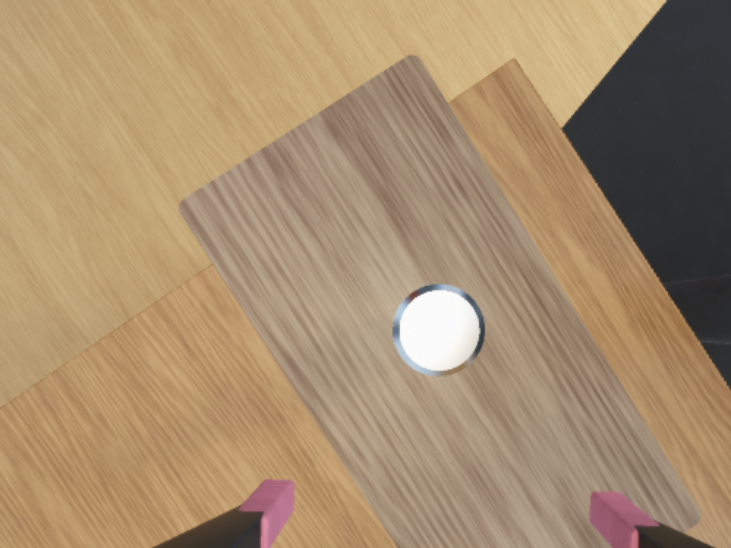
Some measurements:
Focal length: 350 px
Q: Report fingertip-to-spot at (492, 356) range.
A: 24.6 cm
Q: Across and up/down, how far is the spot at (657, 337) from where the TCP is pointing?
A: right by 22.5 cm, up by 3.4 cm
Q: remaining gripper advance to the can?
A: 10.0 cm
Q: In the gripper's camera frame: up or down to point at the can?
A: up
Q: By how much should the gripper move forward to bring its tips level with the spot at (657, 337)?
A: 23.8 cm
